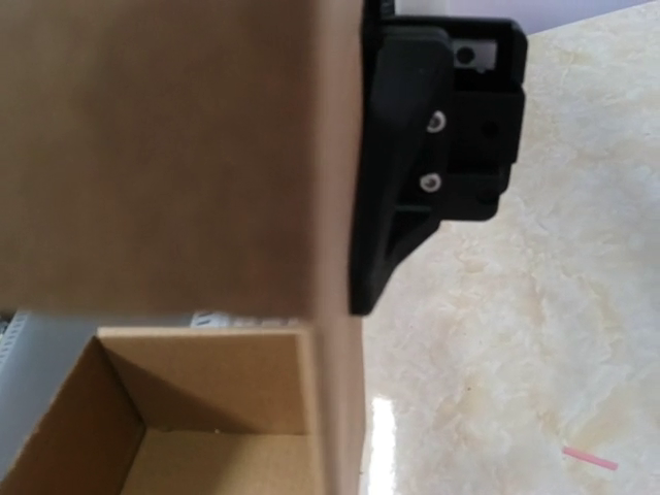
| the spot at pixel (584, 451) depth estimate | 29.8cm |
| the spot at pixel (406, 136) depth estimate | 12.6cm |
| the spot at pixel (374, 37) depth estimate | 14.4cm |
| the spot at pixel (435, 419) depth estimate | 36.0cm |
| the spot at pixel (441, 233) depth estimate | 48.3cm |
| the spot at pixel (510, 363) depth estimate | 36.3cm |
